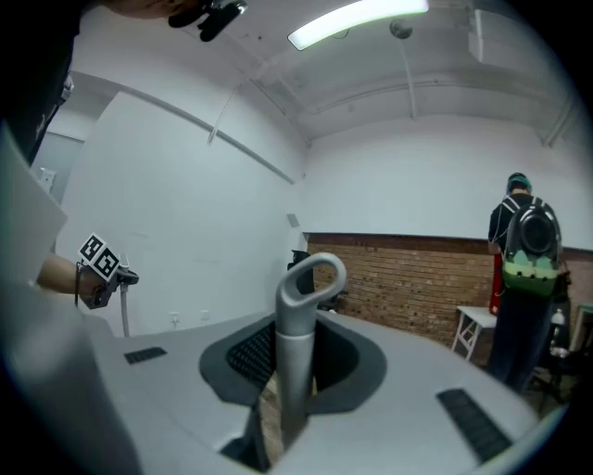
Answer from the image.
<question>What distance is the spot at (244, 204) from the camera at? I need it in m. Format: JSON</question>
<answer>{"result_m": 1.43}</answer>
<question>What distance is the spot at (370, 171) from the camera at? I need it in m. Format: JSON</question>
<answer>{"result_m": 1.54}</answer>
<question>What distance is the spot at (252, 256) from the camera at? I need it in m. Format: JSON</question>
<answer>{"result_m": 1.55}</answer>
<question>What distance is the spot at (257, 210) from the camera at? I need it in m. Format: JSON</question>
<answer>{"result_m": 1.57}</answer>
<question>What distance is the spot at (336, 112) from the camera at? I need it in m. Format: JSON</question>
<answer>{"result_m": 1.58}</answer>
<question>What distance is the spot at (259, 283) from the camera at? I need it in m. Format: JSON</question>
<answer>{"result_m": 1.65}</answer>
